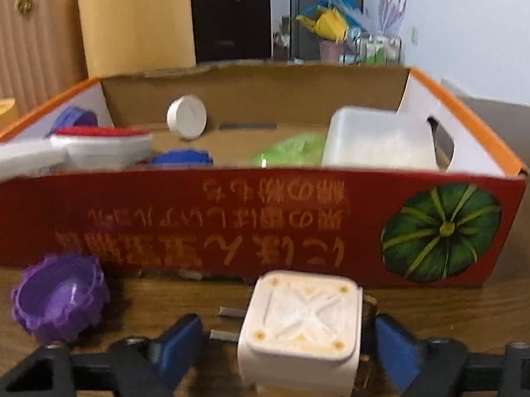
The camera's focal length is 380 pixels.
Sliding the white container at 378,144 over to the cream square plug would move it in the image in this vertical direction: down.
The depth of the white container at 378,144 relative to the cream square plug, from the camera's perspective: farther.
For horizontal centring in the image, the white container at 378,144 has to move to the left.
